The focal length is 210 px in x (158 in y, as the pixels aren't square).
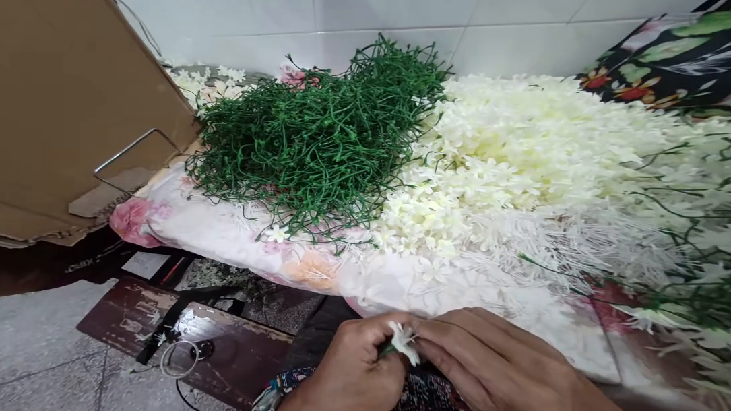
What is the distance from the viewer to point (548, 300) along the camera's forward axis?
255 millimetres

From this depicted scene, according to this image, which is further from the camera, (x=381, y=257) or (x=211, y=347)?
(x=211, y=347)

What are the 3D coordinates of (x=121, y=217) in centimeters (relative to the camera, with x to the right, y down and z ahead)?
(-37.0, 2.4, 24.6)

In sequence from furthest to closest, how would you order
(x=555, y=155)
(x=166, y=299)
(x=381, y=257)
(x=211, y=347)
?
(x=166, y=299) > (x=211, y=347) > (x=555, y=155) > (x=381, y=257)

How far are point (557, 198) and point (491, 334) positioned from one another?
23.4cm

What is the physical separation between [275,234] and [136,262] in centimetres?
141.7

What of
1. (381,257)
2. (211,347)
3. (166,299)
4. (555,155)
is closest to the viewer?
(381,257)

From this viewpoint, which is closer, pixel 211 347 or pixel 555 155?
pixel 555 155

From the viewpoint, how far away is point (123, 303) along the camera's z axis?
1.313ft

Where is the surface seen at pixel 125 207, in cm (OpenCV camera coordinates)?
(-36.6, 0.3, 24.9)

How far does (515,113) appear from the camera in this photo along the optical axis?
277 millimetres

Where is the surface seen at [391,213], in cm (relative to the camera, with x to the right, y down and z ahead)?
(2.7, 1.3, 26.8)

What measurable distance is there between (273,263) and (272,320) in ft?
2.98

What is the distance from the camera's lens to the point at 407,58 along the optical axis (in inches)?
13.69

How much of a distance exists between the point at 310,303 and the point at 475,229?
909 millimetres

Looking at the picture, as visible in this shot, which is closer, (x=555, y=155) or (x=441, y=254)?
(x=441, y=254)

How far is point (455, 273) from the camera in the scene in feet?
0.85

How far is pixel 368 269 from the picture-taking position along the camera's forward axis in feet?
0.81

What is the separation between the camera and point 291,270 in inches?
9.37

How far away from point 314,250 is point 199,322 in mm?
439

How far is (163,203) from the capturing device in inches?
10.53

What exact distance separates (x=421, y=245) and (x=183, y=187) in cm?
37.4

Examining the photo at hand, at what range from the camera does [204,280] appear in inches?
31.00
